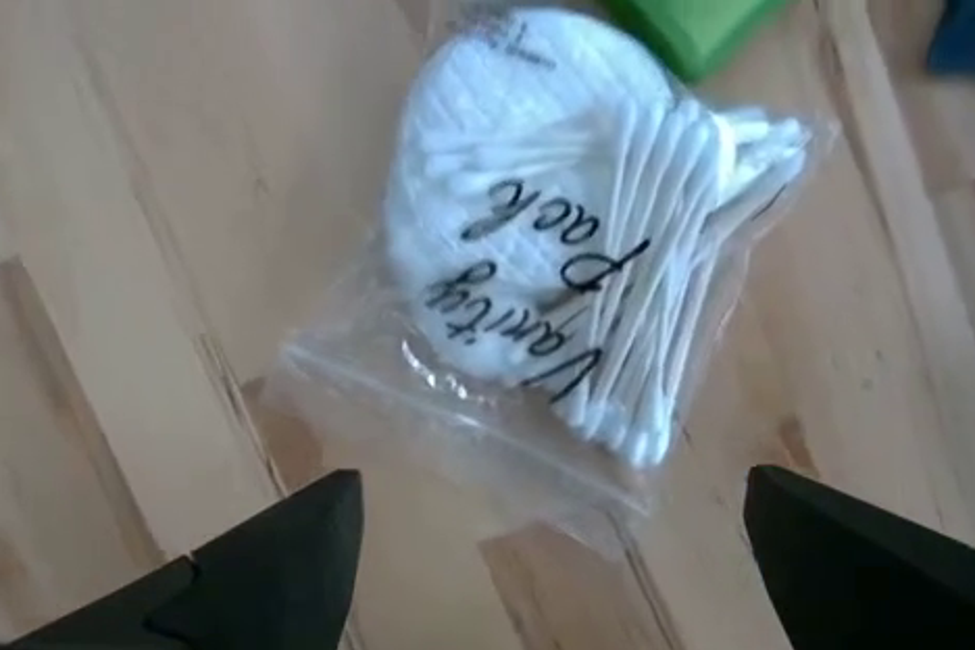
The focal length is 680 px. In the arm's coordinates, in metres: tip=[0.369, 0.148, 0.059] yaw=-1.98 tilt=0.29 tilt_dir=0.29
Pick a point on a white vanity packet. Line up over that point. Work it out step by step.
White vanity packet: at (557, 263)
Going straight down, the gripper lands at: (588, 430)
Offset right in the image ~ -0.007 m
Offset up in the image ~ 0.037 m
Image right, in the arm's axes = (cos(yaw), sin(yaw)) = (cos(-1.98), sin(-1.98)) = (-0.398, -0.917)
Image up, in the arm's axes = (-sin(yaw), cos(yaw)) = (0.917, -0.398)
Move = offset right * image right + offset up * image up = -0.007 * (-0.398, -0.917) + 0.037 * (0.917, -0.398) = (0.037, -0.008) m
Target = tip + move = (0.369, 0.148) + (0.037, -0.008) = (0.406, 0.140) m
Length of the move = sqrt(0.037**2 + (-0.008)**2) = 0.038 m
Lined up before the move (within 0.02 m)? 0.038 >= 0.02, so no
